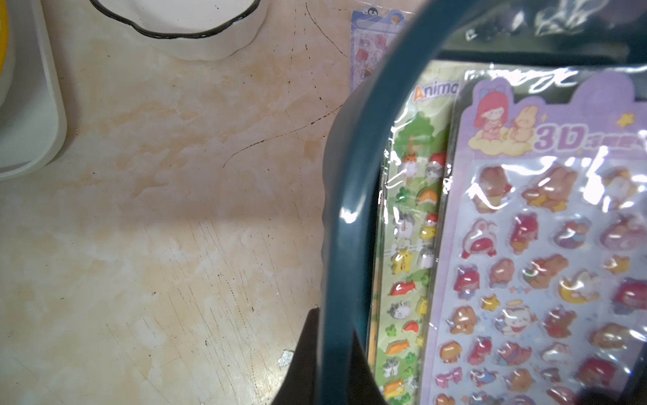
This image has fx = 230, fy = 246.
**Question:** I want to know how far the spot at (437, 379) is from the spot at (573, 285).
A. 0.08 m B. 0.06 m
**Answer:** A.

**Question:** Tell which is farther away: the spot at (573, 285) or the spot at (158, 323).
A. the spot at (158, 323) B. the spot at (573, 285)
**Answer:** A.

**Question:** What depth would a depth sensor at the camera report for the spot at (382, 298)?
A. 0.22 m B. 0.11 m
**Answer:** B.

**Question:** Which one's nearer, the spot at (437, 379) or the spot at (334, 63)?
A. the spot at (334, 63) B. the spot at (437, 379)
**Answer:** B.

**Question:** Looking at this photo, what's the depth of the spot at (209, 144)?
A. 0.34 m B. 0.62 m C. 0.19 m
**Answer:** C.

